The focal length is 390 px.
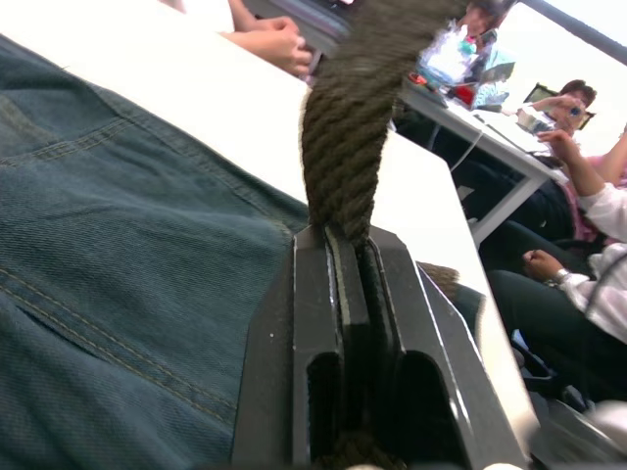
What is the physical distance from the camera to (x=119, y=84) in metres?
0.32

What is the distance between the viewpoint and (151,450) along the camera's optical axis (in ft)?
0.41

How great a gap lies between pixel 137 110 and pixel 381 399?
0.28 meters

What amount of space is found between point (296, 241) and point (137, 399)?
0.322 ft

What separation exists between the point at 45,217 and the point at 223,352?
3.88 inches

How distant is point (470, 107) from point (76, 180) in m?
1.37

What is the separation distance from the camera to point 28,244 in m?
0.16

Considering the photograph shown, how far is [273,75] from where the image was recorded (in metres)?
0.51

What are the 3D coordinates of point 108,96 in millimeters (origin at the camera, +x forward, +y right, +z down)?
(273, -145, -98)

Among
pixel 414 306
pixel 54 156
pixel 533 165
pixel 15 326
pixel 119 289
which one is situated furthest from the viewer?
pixel 533 165

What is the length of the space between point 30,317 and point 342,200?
13.0cm

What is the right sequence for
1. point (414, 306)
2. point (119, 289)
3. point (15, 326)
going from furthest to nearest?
point (119, 289), point (15, 326), point (414, 306)

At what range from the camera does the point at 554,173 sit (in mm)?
1235

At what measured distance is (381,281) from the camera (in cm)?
6.7

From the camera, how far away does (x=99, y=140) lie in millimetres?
242

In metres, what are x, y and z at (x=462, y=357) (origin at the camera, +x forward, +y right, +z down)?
(0.058, 0.023, 0.019)

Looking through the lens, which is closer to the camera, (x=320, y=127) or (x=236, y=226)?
(x=320, y=127)

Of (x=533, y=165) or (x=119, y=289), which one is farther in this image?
(x=533, y=165)

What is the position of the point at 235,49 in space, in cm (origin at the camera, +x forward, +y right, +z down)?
(51.7, -10.3, -24.8)

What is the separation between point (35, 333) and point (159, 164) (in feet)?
0.46

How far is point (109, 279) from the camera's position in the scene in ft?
0.54

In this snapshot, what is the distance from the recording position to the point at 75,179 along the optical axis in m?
0.20

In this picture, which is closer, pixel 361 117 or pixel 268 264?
pixel 361 117
